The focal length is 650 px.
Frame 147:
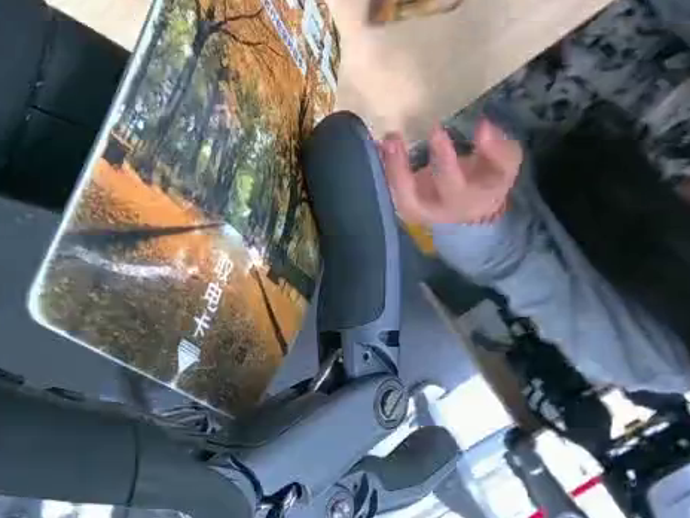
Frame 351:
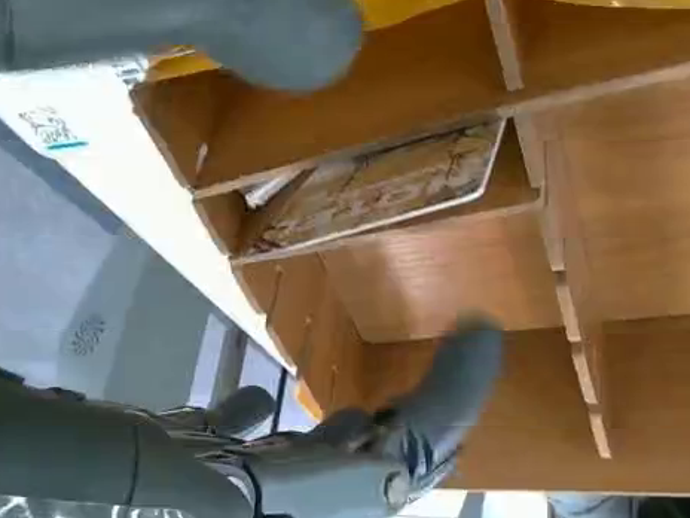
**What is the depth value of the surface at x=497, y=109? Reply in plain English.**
Along the camera's viewing axis, the surface at x=497, y=109 is 0.147 m out.

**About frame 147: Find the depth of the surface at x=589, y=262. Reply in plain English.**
From the lens, the surface at x=589, y=262 is about 0.710 m away.

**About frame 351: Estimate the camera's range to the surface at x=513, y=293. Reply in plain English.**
The picture puts the surface at x=513, y=293 at a depth of 0.239 m.

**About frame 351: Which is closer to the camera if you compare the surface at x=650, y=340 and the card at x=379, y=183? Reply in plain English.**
Of the surface at x=650, y=340 and the card at x=379, y=183, the camera is closer to the card at x=379, y=183.

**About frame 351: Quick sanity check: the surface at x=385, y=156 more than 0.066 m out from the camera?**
Yes

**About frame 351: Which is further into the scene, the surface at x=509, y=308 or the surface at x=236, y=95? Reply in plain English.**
As for the surface at x=509, y=308 and the surface at x=236, y=95, the farther away is the surface at x=509, y=308.

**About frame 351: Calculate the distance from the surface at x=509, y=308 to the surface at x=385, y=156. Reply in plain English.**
The actual distance between the surface at x=509, y=308 and the surface at x=385, y=156 is close to 0.109 m.

